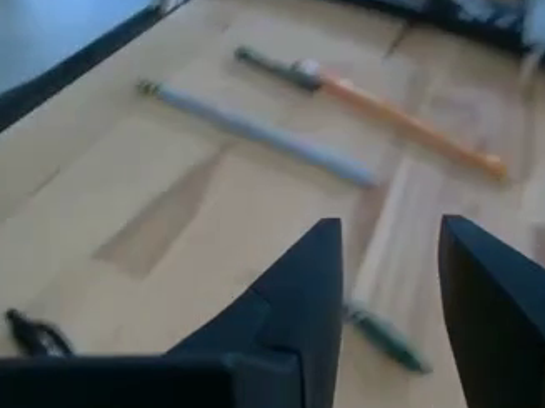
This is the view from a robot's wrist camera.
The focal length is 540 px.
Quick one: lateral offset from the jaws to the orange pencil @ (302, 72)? Left: 0.035m
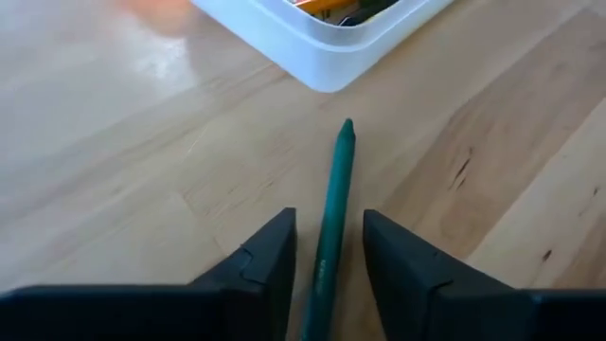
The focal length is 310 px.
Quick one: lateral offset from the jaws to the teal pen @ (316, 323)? Left: 0.007m
